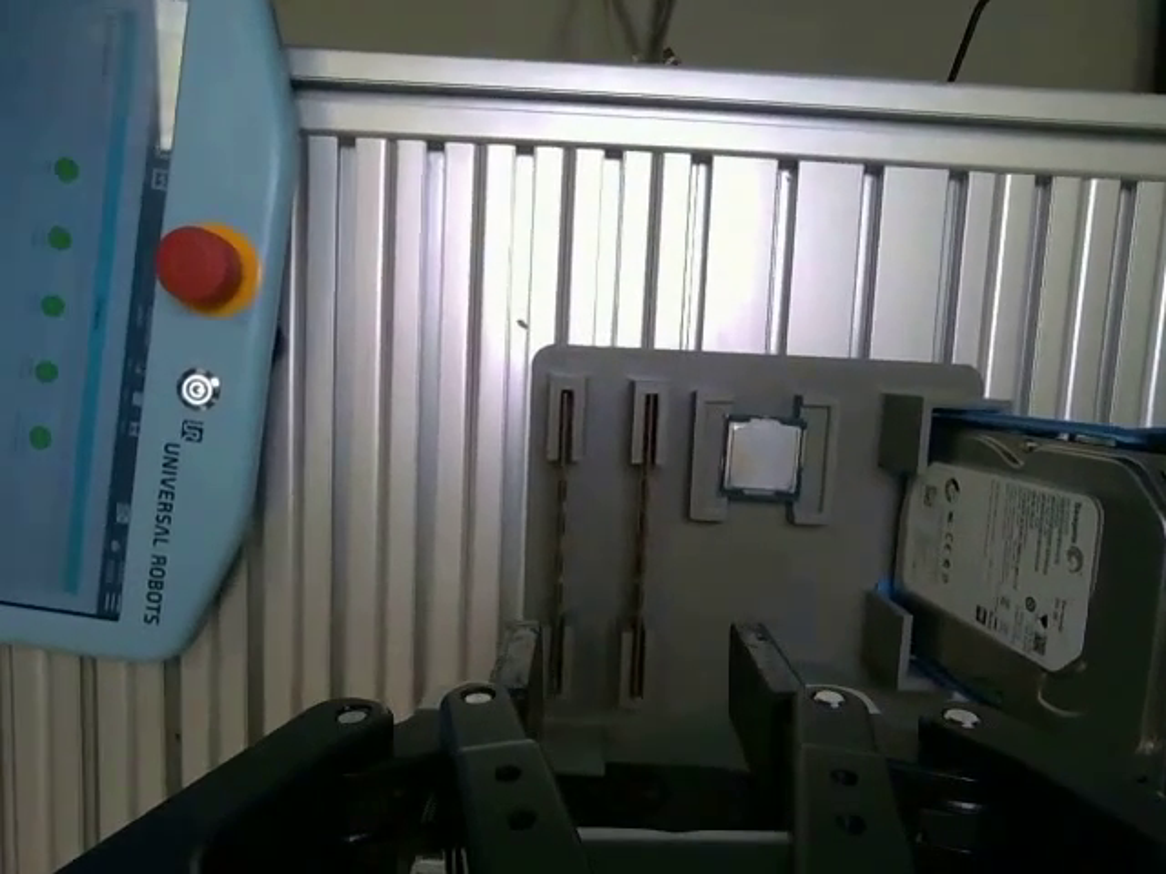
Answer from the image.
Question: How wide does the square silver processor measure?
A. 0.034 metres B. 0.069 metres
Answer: A

